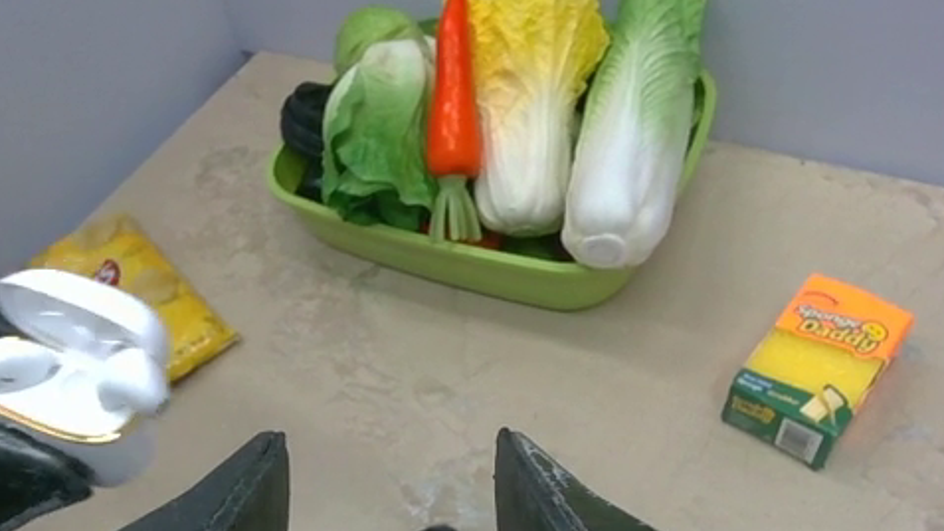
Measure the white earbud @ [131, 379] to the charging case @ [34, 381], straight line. 3.1 cm
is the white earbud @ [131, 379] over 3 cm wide No.
